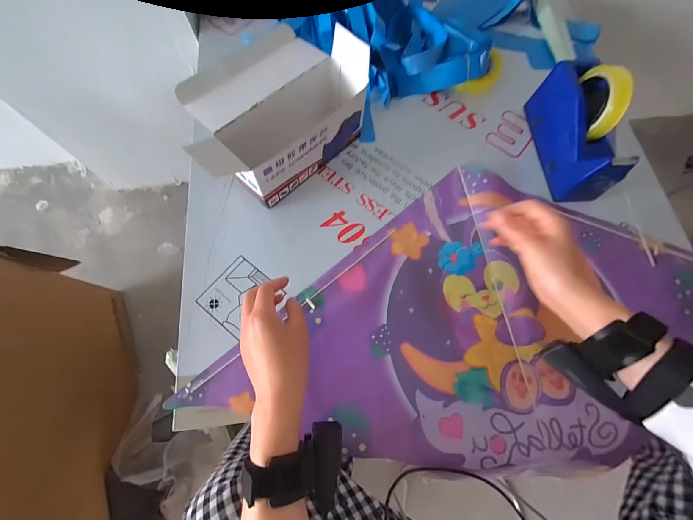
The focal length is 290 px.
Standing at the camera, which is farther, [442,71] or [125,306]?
[125,306]

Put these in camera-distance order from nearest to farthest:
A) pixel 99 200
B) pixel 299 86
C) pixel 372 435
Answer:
pixel 372 435 < pixel 299 86 < pixel 99 200

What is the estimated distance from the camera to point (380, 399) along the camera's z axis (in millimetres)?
384

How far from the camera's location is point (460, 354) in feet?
1.325

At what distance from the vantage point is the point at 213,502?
28.8 centimetres

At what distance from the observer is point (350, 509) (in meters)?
0.329

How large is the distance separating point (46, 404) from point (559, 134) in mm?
985

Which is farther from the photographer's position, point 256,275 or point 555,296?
point 256,275

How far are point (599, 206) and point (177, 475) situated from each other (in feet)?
3.413

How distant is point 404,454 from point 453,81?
0.603 meters

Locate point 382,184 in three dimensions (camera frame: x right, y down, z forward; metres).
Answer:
(0.060, -0.125, 0.487)

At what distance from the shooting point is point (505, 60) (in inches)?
25.13

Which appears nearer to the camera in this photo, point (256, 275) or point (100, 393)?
point (256, 275)

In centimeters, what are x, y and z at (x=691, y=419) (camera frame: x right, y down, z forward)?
(27.2, 12.5, 22.9)

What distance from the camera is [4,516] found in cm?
41.5

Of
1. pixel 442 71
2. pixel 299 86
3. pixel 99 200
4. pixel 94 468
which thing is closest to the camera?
pixel 299 86

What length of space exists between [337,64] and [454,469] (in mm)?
576

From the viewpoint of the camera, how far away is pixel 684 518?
31.2 centimetres

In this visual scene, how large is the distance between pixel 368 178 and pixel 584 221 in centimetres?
36.8

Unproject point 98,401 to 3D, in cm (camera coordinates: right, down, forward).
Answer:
(-52.1, 29.8, 61.4)

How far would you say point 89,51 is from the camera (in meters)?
0.747

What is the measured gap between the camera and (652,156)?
1241 mm

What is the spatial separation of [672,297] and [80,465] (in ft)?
3.463
